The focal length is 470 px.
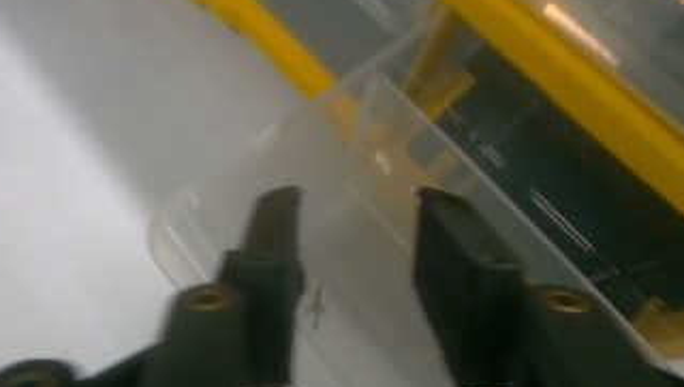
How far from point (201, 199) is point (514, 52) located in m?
0.146

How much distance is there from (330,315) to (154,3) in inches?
7.67

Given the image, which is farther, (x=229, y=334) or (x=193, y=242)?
(x=193, y=242)

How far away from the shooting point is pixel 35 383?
0.180 ft

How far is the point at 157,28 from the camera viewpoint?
9.73 inches

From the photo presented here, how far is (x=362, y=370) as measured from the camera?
19.8cm

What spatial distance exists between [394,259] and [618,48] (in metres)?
0.130

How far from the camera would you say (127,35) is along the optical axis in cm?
24.2

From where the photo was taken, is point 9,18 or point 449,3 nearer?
point 449,3

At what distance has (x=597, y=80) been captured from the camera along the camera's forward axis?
0.123 metres

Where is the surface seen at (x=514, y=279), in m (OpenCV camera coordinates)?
(0.027, 0.013, 0.074)

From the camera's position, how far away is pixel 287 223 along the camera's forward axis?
3.49 inches

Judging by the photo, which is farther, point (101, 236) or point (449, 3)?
point (101, 236)

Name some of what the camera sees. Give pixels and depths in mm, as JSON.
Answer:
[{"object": "small screw", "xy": [317, 308], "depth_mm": 204}]

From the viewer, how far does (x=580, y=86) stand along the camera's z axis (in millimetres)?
124

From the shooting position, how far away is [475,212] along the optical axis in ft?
0.304

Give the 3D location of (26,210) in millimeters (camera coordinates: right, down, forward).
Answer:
(-140, 8, 198)

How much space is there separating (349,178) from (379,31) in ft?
0.249
